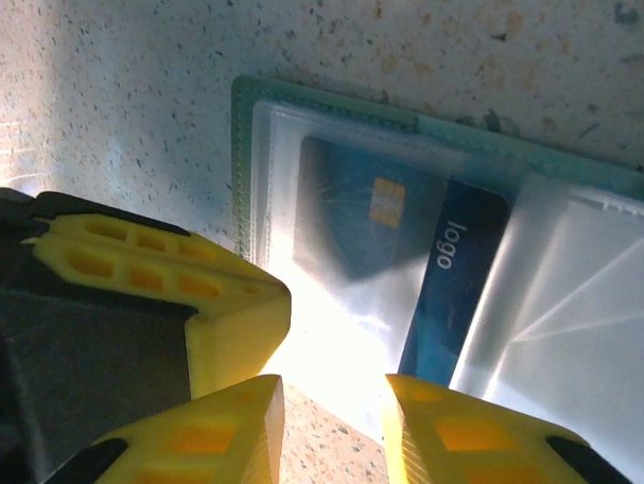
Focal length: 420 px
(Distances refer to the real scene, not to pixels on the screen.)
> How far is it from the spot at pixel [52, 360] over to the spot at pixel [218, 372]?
1.3 inches
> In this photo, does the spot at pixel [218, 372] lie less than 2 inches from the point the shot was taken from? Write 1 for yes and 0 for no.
0
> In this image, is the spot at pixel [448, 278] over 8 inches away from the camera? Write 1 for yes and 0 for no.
0
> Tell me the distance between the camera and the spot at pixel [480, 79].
3.3 inches
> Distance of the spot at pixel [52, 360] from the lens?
3.1 inches
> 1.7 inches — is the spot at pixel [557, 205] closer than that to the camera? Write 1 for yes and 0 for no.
0
